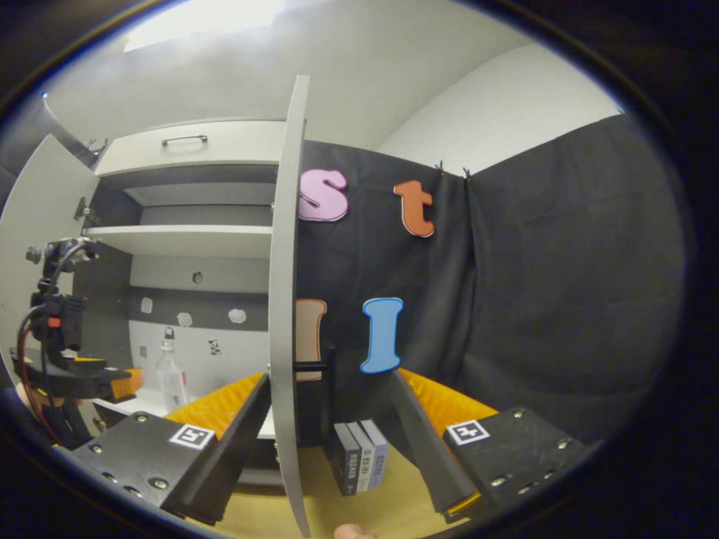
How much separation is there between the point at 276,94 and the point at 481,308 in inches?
75.27

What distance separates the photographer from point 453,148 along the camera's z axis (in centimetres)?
121.9

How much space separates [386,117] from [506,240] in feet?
5.319

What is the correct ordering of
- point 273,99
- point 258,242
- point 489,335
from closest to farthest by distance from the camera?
point 258,242
point 489,335
point 273,99

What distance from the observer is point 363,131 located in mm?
1829

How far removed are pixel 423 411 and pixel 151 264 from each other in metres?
0.772

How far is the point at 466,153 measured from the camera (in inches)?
44.22

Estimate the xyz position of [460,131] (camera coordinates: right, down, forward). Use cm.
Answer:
(65.5, -96.0, 117.3)

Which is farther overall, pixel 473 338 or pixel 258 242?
pixel 473 338

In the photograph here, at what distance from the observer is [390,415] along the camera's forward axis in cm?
74.5

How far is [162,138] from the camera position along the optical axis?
1.063ft

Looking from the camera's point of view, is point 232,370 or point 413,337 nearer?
point 232,370

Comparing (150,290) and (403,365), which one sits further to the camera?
(403,365)

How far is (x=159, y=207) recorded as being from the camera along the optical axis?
0.528 m

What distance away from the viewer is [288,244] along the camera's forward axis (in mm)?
157

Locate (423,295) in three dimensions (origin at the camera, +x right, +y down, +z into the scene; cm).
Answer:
(22.9, 10.2, 82.8)

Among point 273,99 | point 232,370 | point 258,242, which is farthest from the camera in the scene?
point 273,99

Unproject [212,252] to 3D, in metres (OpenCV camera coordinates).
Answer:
(-0.371, -0.051, 0.527)

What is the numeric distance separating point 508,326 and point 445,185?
27.71 inches

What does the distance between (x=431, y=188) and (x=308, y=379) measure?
0.972 m

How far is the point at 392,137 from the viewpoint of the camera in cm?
183.8

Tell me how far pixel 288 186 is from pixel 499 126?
53.74 inches

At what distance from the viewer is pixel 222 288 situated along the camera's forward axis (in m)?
0.609
